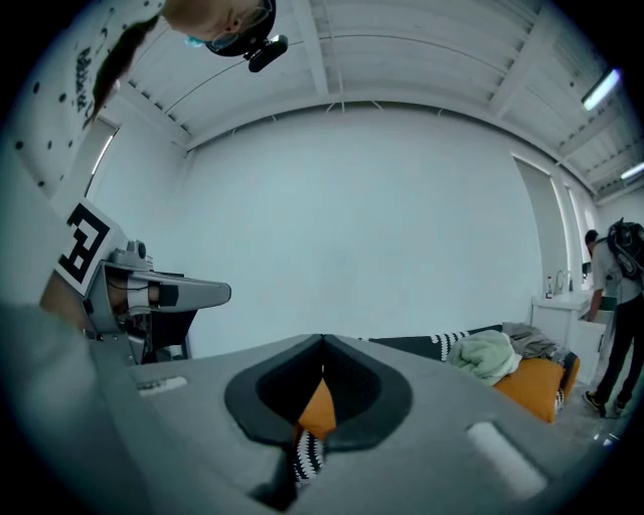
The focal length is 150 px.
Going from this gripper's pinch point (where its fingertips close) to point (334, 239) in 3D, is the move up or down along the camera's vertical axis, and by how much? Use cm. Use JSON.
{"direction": "up", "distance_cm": 18.1}

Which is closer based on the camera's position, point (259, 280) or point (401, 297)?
point (401, 297)

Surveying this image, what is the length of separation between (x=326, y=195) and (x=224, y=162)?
1.22 metres

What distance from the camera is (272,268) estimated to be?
1.05 m

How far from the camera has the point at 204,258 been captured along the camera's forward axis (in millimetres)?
1171

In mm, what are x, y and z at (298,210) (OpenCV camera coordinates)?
(-178, -352, 1066)

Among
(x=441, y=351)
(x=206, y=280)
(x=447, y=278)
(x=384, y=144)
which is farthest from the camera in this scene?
(x=206, y=280)

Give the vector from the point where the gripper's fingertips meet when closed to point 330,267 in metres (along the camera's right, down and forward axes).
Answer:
(0.056, -0.003, 0.875)

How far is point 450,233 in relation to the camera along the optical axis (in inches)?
34.05

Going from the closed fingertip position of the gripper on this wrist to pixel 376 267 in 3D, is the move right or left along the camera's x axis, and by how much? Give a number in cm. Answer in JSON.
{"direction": "right", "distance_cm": 34.8}

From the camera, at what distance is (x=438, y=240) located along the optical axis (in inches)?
34.56

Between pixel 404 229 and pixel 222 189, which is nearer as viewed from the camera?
pixel 404 229

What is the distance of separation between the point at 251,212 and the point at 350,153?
925 millimetres

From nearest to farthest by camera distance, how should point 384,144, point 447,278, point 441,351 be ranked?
point 441,351, point 447,278, point 384,144

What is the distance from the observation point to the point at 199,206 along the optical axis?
1.26m

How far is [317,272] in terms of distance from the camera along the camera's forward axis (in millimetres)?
991

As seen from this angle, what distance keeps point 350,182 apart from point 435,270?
2.744 feet

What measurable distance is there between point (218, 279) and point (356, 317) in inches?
43.88

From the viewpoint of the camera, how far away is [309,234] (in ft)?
3.38

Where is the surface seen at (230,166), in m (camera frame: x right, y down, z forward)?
(-0.919, -0.930, 1.251)

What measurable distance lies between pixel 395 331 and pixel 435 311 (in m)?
0.29

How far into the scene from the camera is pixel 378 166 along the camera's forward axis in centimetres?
100.3

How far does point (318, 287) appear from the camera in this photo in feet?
3.21

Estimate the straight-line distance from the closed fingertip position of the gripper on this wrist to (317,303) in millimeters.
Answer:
893

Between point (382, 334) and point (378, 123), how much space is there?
5.592 feet

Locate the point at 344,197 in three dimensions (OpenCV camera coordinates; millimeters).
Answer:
(152, -433, 1019)

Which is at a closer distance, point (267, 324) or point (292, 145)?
point (267, 324)
